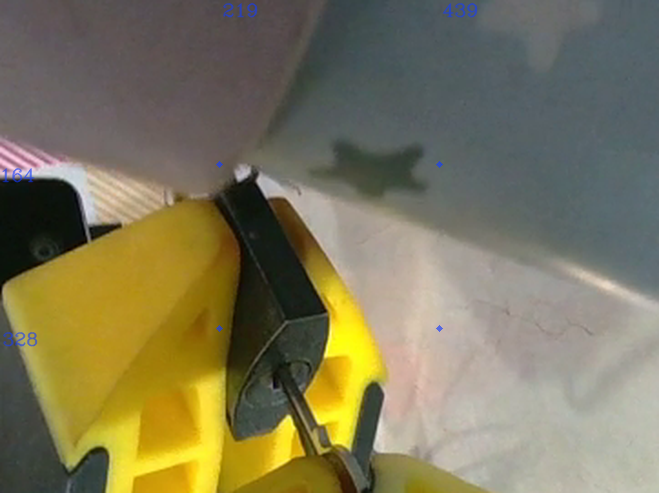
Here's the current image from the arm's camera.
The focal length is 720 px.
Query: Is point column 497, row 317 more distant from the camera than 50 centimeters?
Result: no
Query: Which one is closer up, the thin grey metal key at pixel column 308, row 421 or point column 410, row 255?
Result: the thin grey metal key at pixel column 308, row 421
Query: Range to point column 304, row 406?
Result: 10.3 centimeters
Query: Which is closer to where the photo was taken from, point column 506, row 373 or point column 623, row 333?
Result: point column 623, row 333
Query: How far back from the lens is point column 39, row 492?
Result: 10.5 centimeters
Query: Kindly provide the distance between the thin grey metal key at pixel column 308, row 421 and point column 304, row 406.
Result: 0.2 centimeters
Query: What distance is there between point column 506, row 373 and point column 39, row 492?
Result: 20.7 centimeters
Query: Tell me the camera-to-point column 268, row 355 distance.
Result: 10.3 centimeters
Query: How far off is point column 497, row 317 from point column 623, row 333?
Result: 7.7 centimeters
